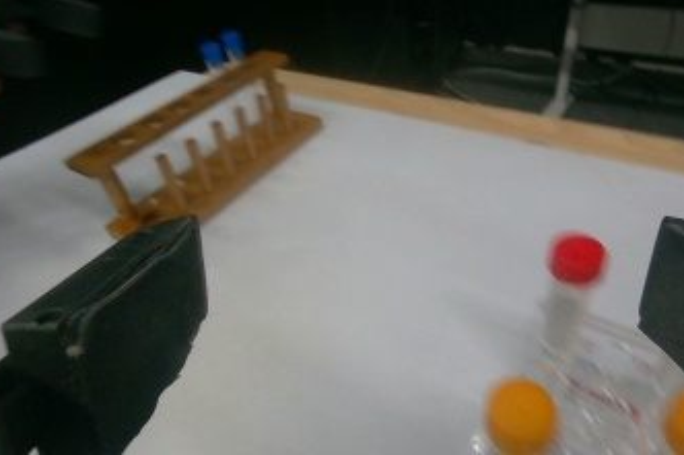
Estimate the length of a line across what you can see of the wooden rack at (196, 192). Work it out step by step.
Physical size ≈ 19.2 cm
Edges: (113, 202), (288, 102)
Size in pixels = √((288 − 113)² + (202 − 102)²) = 202 px
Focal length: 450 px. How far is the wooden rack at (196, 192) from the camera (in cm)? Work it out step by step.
Distance from the camera = focal length × physical size ÷ size in pixels = 450 × 19.2 ÷ 202 = 42.8 cm
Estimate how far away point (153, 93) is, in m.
0.650
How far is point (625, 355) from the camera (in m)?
0.201
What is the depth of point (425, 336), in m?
0.296
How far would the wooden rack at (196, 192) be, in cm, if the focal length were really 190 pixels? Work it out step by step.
Distance from the camera = focal length × physical size ÷ size in pixels = 190 × 19.2 ÷ 202 = 18.1 cm
